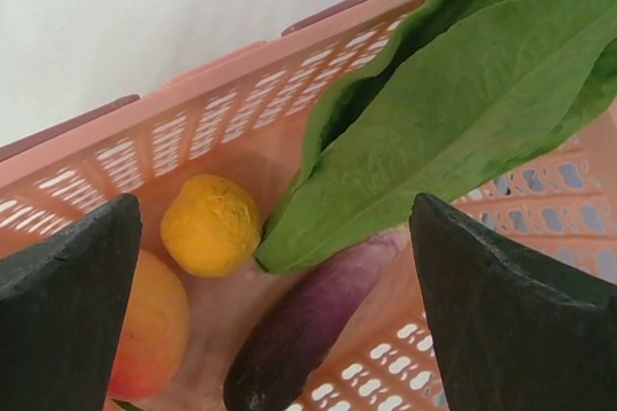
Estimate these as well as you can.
Going from the top of the image toward the bottom, which do you get to later: the purple eggplant or the orange citrus?
=> The purple eggplant.
If you swept your gaze across the photo from one side edge to the other, which edge, left or right, should you start from to reach the orange citrus as late as possible?
=> Right.
If a hook dragged the orange citrus horizontally until it lined up with the picture's centre, would it move right or left?
=> Right.
Cropping slivers off the image's upper edge, which object is lost sooner, the purple eggplant or the orange citrus?
=> The orange citrus.
